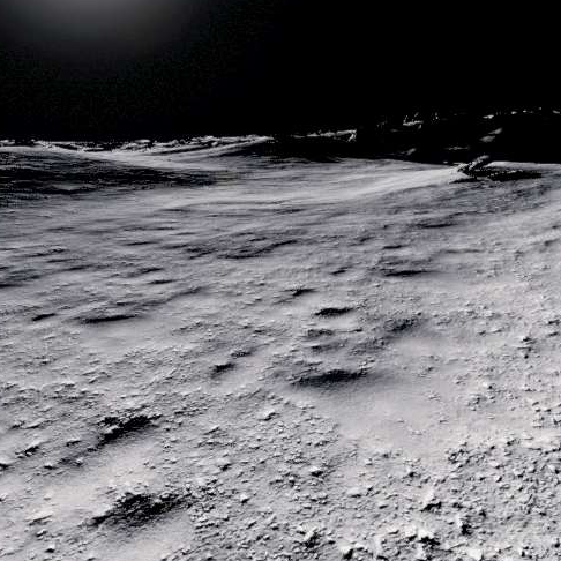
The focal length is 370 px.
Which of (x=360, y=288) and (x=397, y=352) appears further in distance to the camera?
(x=360, y=288)

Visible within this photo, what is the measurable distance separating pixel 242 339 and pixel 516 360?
11.4 ft

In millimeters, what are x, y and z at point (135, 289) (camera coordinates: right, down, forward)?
(-3135, 167, 7839)

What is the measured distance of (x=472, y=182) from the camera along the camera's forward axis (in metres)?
16.0

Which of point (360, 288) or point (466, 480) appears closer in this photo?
point (466, 480)

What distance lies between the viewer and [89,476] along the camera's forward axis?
322cm

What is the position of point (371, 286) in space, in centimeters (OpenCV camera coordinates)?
(173, 10, 721)

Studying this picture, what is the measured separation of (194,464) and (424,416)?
2.24 meters

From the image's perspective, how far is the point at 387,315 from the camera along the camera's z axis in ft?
19.7

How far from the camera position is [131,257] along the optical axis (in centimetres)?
1018

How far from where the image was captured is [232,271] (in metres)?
8.64

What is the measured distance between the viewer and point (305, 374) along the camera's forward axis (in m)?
4.56

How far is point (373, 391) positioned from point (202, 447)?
191 centimetres

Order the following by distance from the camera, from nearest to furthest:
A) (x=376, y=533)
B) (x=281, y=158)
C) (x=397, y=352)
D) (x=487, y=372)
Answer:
(x=376, y=533) → (x=487, y=372) → (x=397, y=352) → (x=281, y=158)

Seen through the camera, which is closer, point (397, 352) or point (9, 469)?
point (9, 469)

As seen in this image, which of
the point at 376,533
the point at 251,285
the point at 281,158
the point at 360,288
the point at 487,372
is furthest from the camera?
the point at 281,158

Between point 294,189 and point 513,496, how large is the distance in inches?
787

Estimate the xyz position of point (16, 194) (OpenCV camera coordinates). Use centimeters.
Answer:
(-1389, -456, 1860)

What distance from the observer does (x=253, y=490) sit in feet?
9.92

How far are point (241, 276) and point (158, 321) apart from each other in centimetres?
250

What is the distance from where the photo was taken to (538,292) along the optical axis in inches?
248

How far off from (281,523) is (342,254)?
7265 millimetres

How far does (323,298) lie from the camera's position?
6.80 m
